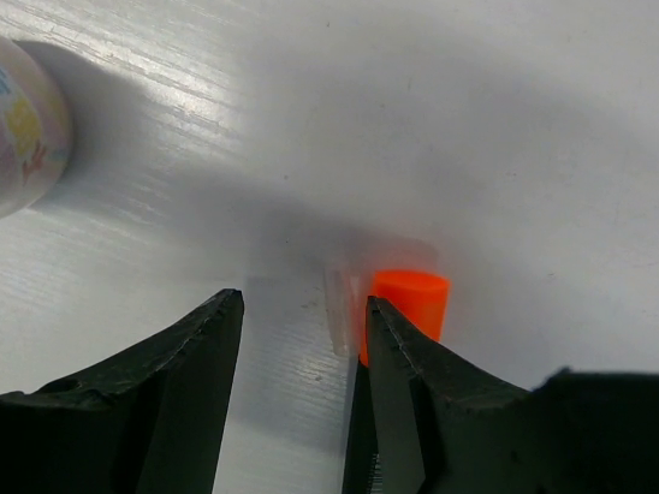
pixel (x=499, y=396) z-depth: 7.1 centimetres
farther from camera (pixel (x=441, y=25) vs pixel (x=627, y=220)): pixel (x=627, y=220)
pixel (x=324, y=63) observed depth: 14.4 centimetres
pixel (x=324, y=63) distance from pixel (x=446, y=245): 7.3 centimetres
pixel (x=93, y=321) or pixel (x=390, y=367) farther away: pixel (x=93, y=321)
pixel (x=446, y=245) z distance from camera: 16.6 centimetres
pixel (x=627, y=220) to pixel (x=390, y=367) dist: 12.6 centimetres
